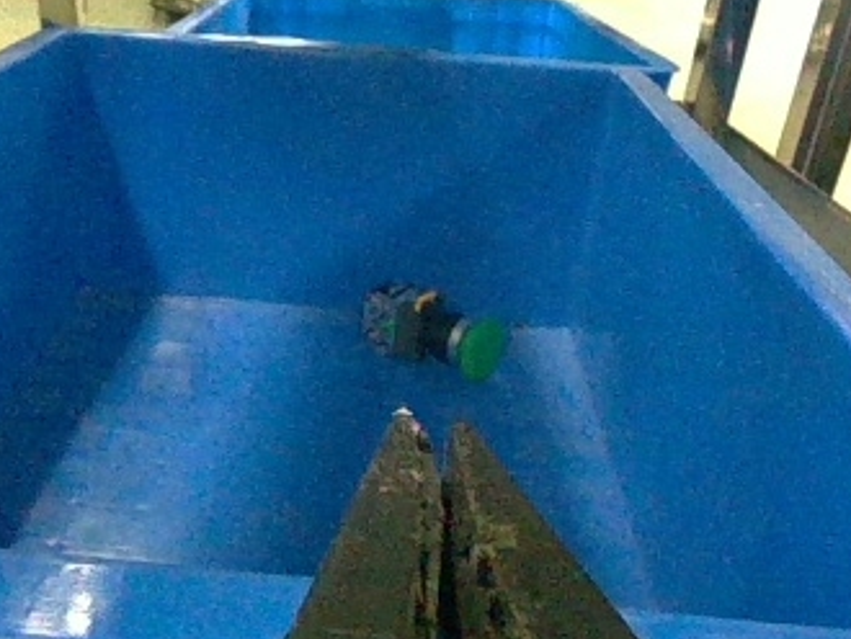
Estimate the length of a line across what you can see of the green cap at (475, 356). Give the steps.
Actual span ≈ 3.7 cm
Edge pixels: (465, 377), (494, 320)
Span in pixels = sqrt((494 - 465)^2 + (377 - 320)^2) = 64 px
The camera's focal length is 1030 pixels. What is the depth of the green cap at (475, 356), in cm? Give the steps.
Depth = focal length * actual span / span in pixels = 1030 * 3.7 / 64 = 59.5 cm
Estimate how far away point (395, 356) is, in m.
0.598
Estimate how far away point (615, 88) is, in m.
0.594
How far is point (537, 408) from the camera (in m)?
0.559
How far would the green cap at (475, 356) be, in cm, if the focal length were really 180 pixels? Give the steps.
Depth = focal length * actual span / span in pixels = 180 * 3.7 / 64 = 10.4 cm
